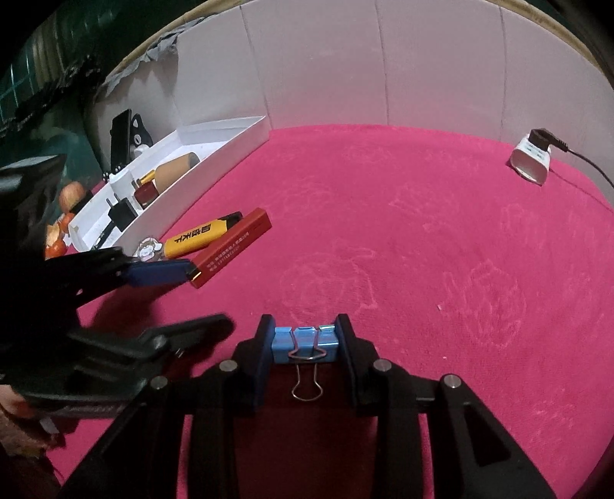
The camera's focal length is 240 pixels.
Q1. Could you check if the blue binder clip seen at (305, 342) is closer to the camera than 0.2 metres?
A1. yes

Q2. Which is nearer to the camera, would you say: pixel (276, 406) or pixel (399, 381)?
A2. pixel (399, 381)

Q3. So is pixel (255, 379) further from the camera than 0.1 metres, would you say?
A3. no

